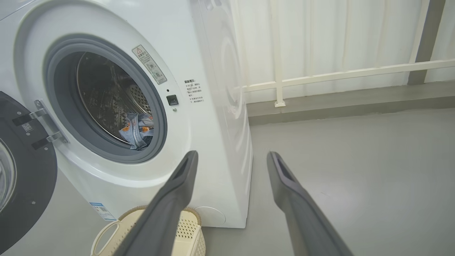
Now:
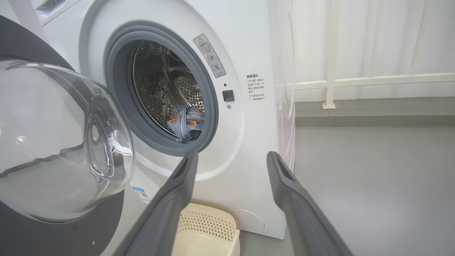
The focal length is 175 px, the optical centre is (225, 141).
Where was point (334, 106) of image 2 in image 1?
[284, 103]
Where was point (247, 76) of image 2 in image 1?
[185, 81]
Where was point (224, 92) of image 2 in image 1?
[168, 97]
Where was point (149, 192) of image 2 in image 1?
[108, 206]
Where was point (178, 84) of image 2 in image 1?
[131, 92]
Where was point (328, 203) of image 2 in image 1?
hidden
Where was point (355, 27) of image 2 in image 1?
[294, 33]
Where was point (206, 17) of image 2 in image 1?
[140, 30]
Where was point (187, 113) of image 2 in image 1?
[139, 121]
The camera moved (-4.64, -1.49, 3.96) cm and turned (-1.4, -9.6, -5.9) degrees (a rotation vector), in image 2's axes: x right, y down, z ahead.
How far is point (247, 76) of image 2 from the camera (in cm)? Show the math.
Same point in image 1: (185, 81)
Lens distortion: small
Corrected for the turn = (185, 81) rotated by (1.4, 9.6, 5.9) degrees = (221, 75)
Parallax in x = 221 - 247 = -26 px
Pixels from centre = 221 - 225 = -4 px
Depth = (focal length * move right - pixels from centre * move ahead) / parallax = (175 * (-4.64) - (-4) * 3.96) / (-26) = (-812 - (-15.84)) / (-26) = -796.16 / (-26) = 30.6 cm
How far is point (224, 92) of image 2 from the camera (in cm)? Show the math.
Same point in image 1: (168, 97)
Lens distortion: small
Corrected for the turn = (168, 97) rotated by (1.4, 9.6, 5.9) degrees = (204, 90)
Parallax in x = 204 - 224 = -20 px
Pixels from centre = 204 - 225 = -21 px
Depth = (focal length * move right - pixels from centre * move ahead) / parallax = (175 * (-4.64) - (-21) * 3.96) / (-20) = (-812 - (-83.16)) / (-20) = -728.84 / (-20) = 36.4 cm
